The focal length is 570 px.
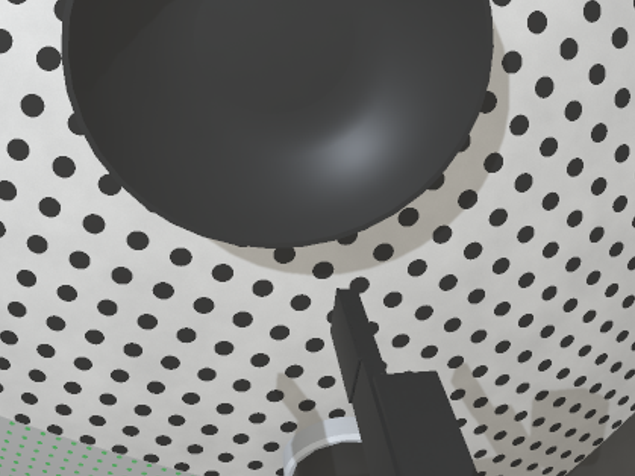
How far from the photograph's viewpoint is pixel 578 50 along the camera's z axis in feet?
0.952

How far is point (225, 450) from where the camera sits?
0.416 metres

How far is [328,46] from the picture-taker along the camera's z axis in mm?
265

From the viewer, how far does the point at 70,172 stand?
10.96 inches

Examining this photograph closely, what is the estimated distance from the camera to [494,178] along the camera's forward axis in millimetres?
325

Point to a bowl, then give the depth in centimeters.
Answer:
(276, 67), 26.7 centimeters

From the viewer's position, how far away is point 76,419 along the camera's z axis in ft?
1.231
